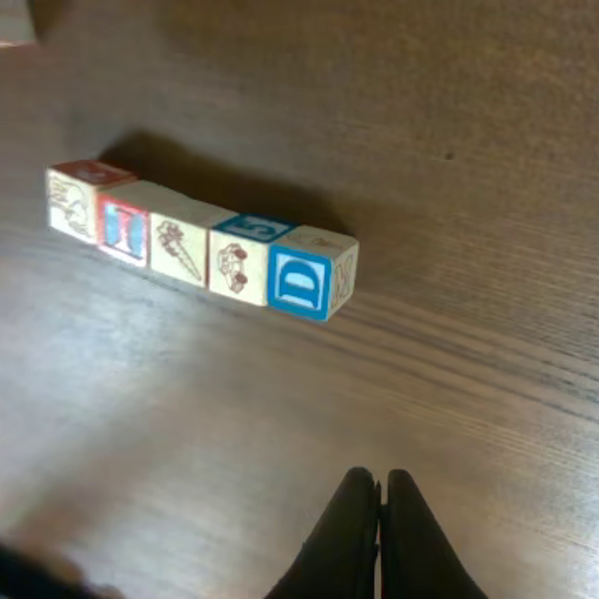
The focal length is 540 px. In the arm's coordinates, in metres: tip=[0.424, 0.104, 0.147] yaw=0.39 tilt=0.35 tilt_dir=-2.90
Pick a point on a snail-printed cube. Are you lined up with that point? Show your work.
Snail-printed cube: at (316, 252)
Going straight down, the gripper lands at: (501, 257)
Error right in the image ≈ -0.071 m
Error up in the image ≈ 0.002 m
Image right, in the arm's axes = (cos(yaw), sin(yaw)) = (cos(0.39), sin(0.39)) = (0.925, 0.380)
Image up, in the arm's axes = (-sin(yaw), cos(yaw)) = (-0.380, 0.925)
Move = error right · image right + error up · image up = -0.071 · (0.925, 0.380) + 0.002 · (-0.380, 0.925) = (-0.066, -0.025) m
Target = tip + move = (0.424, 0.104) + (-0.066, -0.025) = (0.358, 0.079) m
Distance to move = √((-0.066)² + (-0.025)²) = 0.071 m
Lined up (within 0.02 m)? 0.071 ≥ 0.02, so no
